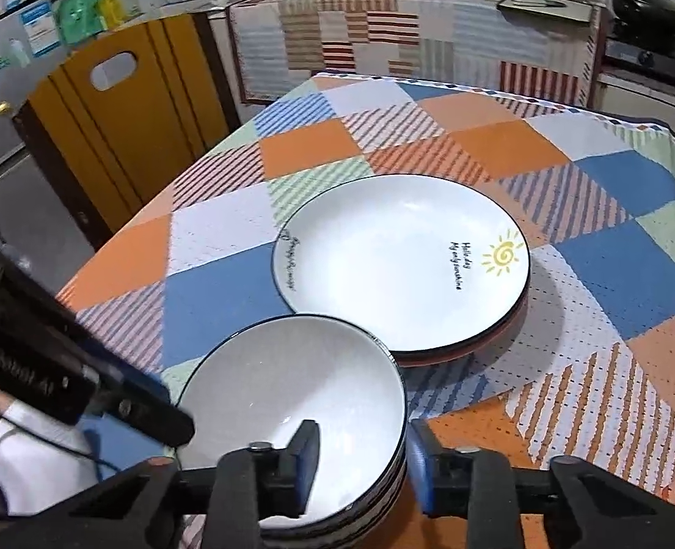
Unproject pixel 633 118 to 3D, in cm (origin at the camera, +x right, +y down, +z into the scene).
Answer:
(46.5, -26.6, 59.0)

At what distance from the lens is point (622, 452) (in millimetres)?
251

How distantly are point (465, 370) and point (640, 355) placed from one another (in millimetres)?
150

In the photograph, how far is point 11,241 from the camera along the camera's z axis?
48.21 inches

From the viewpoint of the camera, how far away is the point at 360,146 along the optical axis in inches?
22.92

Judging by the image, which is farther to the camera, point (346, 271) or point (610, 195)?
point (610, 195)

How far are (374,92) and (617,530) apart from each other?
74.6cm

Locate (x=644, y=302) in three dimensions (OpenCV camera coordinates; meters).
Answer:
(0.272, 0.017, 0.341)

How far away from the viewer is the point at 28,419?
0.286m

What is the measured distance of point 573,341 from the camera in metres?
0.326

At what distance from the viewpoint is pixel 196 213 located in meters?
0.529

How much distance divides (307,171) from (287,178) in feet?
0.087

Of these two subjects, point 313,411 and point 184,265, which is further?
point 184,265

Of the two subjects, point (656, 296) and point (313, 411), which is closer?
point (313, 411)

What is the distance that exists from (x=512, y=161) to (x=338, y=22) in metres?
1.206

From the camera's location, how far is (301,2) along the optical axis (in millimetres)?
1439

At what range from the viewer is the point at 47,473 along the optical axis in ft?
0.839

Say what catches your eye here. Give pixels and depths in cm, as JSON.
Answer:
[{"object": "yellow chair", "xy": [124, 113], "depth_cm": 69.8}, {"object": "sun drawing", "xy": [503, 255], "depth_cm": 35.8}]
